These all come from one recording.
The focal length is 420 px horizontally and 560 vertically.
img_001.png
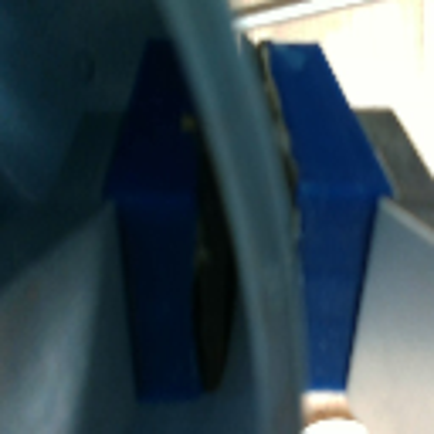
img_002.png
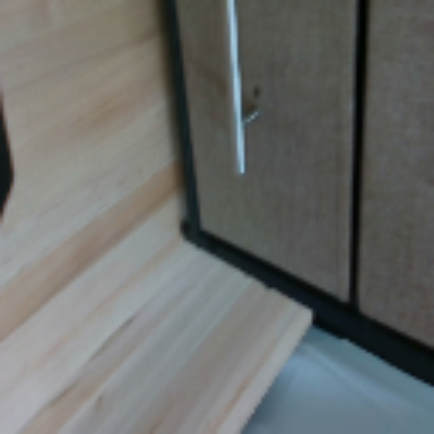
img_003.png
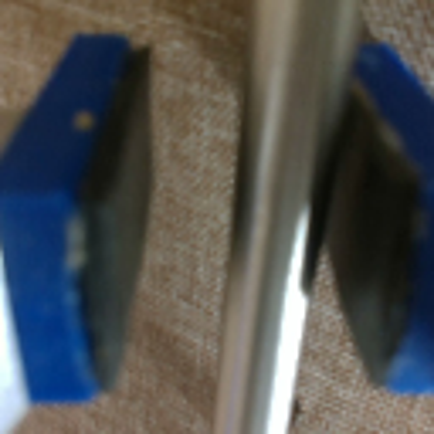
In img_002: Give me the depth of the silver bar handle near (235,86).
About 39.7 centimeters.
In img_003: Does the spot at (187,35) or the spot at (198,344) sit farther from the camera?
The spot at (198,344) is farther.
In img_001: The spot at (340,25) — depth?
Somewhere near 59.6 centimeters.
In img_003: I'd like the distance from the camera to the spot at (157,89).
The camera is 26.5 centimeters from the spot at (157,89).
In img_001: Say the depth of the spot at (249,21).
Roughly 61.5 centimeters.
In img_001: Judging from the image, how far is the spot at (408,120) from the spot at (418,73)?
5.2 centimeters or so.
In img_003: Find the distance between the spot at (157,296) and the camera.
Estimated at 32.0 centimeters.
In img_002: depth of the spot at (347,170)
Somewhere near 36.5 centimeters.
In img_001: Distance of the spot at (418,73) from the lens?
Somewhere near 59.8 centimeters.
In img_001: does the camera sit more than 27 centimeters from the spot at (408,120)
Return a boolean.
true
